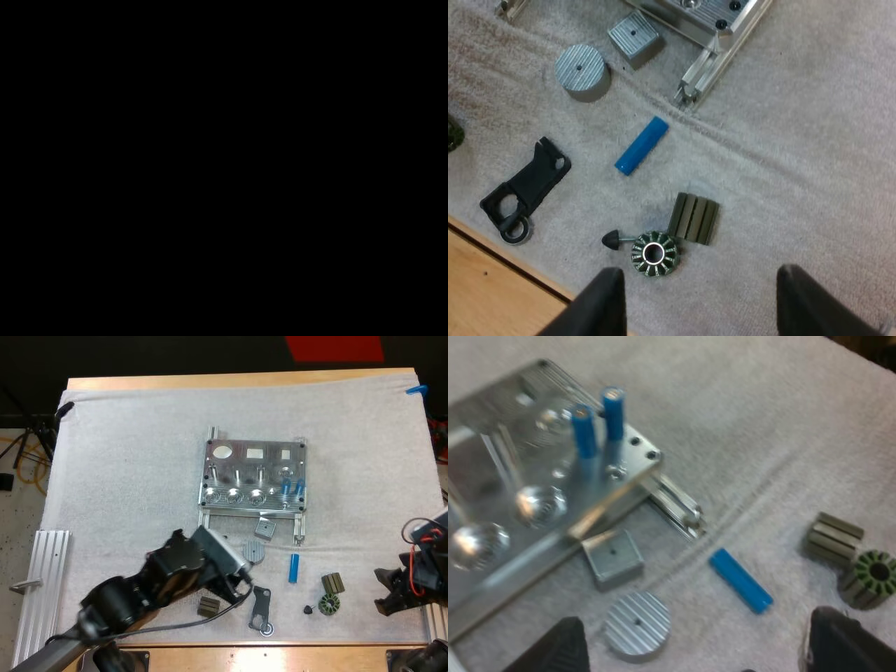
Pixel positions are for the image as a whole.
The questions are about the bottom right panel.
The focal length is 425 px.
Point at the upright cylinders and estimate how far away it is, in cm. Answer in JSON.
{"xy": [585, 430], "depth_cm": 34.5}
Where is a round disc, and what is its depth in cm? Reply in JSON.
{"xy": [638, 624], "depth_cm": 32.4}
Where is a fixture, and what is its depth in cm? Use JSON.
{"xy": [518, 497], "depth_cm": 34.7}
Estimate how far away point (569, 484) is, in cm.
35.6
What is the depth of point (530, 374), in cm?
42.5
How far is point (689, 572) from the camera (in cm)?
37.9
